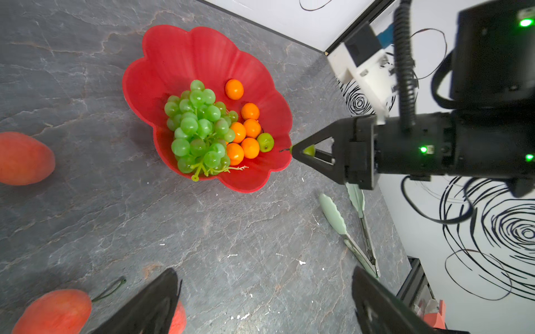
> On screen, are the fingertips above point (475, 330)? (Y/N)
Y
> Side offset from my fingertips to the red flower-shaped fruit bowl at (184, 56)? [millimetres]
Left: 119 millimetres
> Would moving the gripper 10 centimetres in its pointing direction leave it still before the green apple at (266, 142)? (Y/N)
Y
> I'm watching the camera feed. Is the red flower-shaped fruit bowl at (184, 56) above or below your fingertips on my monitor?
Above
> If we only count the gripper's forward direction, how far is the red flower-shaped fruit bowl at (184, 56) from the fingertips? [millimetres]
268 millimetres
